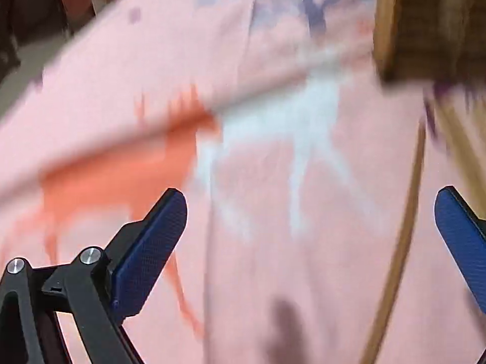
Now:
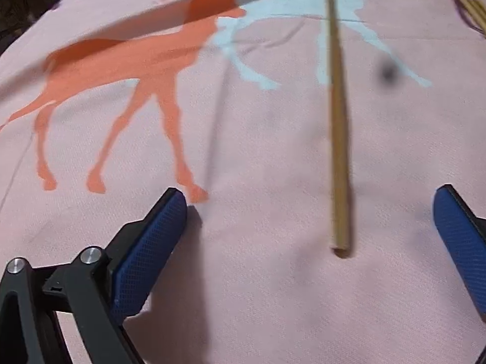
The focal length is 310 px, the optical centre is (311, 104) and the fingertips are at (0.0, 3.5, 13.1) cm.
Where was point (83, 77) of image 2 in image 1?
[78, 195]
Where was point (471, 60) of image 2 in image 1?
[431, 191]
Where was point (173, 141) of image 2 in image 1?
[173, 282]
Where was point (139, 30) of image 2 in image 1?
[125, 146]
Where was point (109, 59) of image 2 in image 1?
[101, 179]
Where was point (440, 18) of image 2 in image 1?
[408, 137]
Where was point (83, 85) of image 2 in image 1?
[79, 203]
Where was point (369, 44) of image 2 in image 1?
[338, 176]
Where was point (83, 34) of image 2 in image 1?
[71, 142]
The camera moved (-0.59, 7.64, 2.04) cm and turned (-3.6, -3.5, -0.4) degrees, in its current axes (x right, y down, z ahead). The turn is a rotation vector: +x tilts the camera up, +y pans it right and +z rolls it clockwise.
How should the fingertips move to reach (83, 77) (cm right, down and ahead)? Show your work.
Same point in image 1: (78, 195)
Lens distortion: too large to triangulate
Estimated depth ~ 16.9 cm
Right of the camera ~ -15.7 cm
Down from the camera ~ -1.8 cm
Offset = (right, down, depth) - fingertips = (-15.7, -1.8, 16.9) - (0.0, 3.5, 13.1) = (-15.7, -5.3, 3.8) cm
Between the fingers? no
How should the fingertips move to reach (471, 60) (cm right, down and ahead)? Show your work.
Same point in image 1: (431, 191)
Lens distortion: too large to triangulate
Estimated depth ~ 18.1 cm
Right of the camera ~ 10.4 cm
Down from the camera ~ -2.8 cm
Offset = (right, down, depth) - fingertips = (10.4, -2.8, 18.1) - (0.0, 3.5, 13.1) = (10.4, -6.3, 5.0) cm
Between the fingers? no
